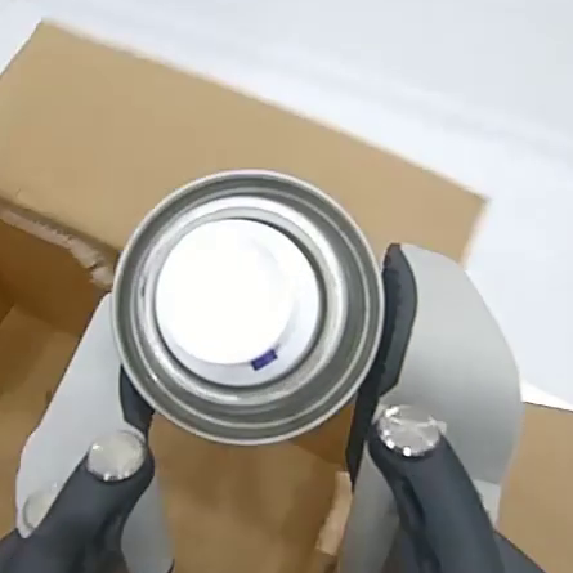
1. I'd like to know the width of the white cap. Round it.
roughly 1 in
